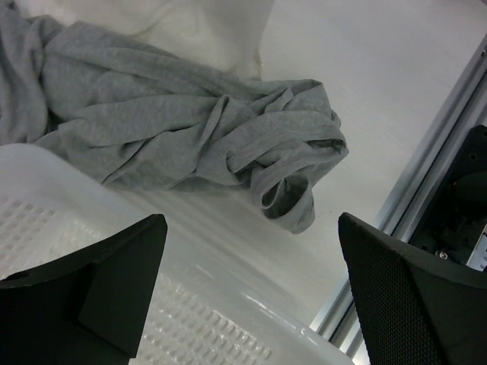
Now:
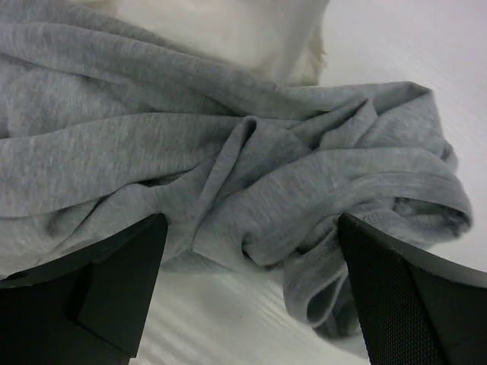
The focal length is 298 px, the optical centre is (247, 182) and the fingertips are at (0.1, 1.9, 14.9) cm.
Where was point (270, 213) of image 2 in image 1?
[240, 142]
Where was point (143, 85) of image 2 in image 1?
[166, 80]
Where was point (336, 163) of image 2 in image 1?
[274, 118]
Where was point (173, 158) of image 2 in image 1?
[185, 118]
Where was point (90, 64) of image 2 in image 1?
[139, 69]
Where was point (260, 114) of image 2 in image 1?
[231, 95]
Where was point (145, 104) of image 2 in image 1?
[167, 90]
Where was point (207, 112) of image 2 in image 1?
[201, 94]
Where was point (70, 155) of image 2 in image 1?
[133, 114]
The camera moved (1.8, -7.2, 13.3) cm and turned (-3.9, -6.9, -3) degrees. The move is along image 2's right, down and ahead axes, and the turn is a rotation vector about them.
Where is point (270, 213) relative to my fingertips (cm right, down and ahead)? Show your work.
Same point in image 1: (240, 142)
Lens distortion: small
Corrected for the turn = (240, 142) rotated by (3.9, 6.9, 3) degrees = (279, 121)
Disparity in y = 121 - 213 = -92 px
Pixels from centre = 121 - 182 = -61 px
Depth = (focal length × move down - pixels from centre × move ahead) / disparity = (298 × (-7.2) - (-61) × 13.3) / (-92) = (-2145.6 - (-811.3)) / (-92) = -1334.3 / (-92) = 14.5 cm
Right of the camera = (x - centre x) × depth / focal length = (270 - 247) × 14.5 / 298 = 1.1 cm
Down from the camera = (y - centre y) × depth / focal length = (213 - 182) × 14.5 / 298 = 1.5 cm
Offset = (right, down, depth) - fingertips = (1.1, 1.5, 14.5) - (0.1, 1.9, 14.9) = (1.0, -0.4, -0.4) cm
Between the fingers? yes
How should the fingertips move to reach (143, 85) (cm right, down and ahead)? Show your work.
Same point in image 1: (166, 80)
Lens distortion: small
Corrected for the turn = (166, 80) rotated by (3.9, 6.9, 3) degrees = (208, 56)
Disparity in x = 208 - 143 = 65 px
Pixels from centre = 208 - 247 = -39 px
Depth = (focal length × move right - pixels from centre × move ahead) / disparity = (298 × 1.8 - (-39) × 13.3) / 65 = (536.4 - (-518.7)) / 65 = 1055.1 / 65 = 16.2 cm
Right of the camera = (x - centre x) × depth / focal length = (143 - 247) × 16.2 / 298 = -5.7 cm
Down from the camera = (y - centre y) × depth / focal length = (85 - 182) × 16.2 / 298 = -5.3 cm
Offset = (right, down, depth) - fingertips = (-5.7, -5.3, 16.2) - (0.1, 1.9, 14.9) = (-5.8, -7.2, 1.3) cm
Between the fingers? no
